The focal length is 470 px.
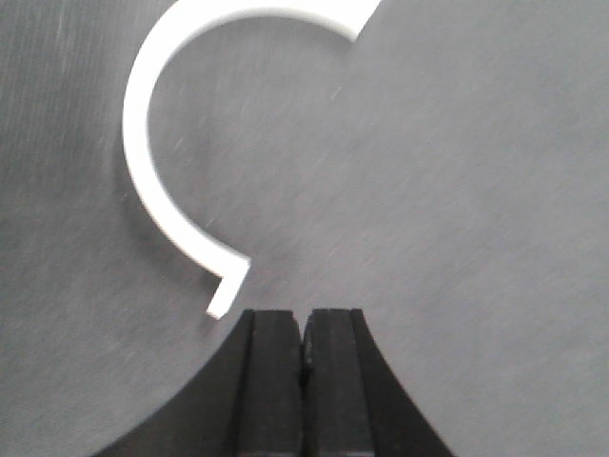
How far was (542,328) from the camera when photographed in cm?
28.5

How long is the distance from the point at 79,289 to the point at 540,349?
0.853 feet

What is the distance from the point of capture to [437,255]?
27.3 cm

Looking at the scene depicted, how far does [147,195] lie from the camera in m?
0.227

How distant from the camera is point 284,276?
0.816 ft

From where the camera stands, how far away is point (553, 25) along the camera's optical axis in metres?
0.314

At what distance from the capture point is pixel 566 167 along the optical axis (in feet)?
0.994

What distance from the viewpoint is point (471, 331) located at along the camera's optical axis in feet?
0.896

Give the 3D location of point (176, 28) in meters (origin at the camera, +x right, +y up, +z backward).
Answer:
(-0.058, 0.088, -0.233)

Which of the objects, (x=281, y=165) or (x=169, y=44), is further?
(x=281, y=165)

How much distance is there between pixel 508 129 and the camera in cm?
29.5

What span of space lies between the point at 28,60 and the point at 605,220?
0.348m

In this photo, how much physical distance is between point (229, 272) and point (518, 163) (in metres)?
0.191

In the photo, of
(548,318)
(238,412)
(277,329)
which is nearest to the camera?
(238,412)

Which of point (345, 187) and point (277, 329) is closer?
point (277, 329)

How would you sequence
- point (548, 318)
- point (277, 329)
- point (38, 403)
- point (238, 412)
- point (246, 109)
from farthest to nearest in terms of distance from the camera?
point (548, 318) → point (246, 109) → point (38, 403) → point (277, 329) → point (238, 412)

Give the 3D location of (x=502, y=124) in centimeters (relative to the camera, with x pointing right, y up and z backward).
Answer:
(13.0, 5.1, -29.4)

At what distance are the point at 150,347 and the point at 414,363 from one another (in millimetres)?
141

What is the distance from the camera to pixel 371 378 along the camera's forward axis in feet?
0.280

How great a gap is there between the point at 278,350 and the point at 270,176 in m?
0.165

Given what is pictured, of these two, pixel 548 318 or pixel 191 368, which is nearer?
pixel 191 368

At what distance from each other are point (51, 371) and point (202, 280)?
7.8 cm

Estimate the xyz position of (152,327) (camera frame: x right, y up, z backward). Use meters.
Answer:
(-0.069, -0.059, -0.229)
